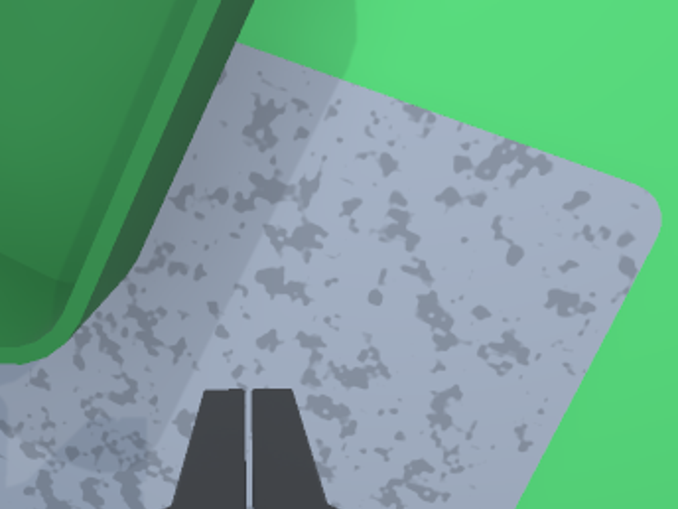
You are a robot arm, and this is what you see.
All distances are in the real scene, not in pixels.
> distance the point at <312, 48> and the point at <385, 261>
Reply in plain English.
Looks like 2.2 inches.
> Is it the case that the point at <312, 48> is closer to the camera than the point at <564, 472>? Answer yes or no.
Yes.
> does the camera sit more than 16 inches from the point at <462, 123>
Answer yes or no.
No.
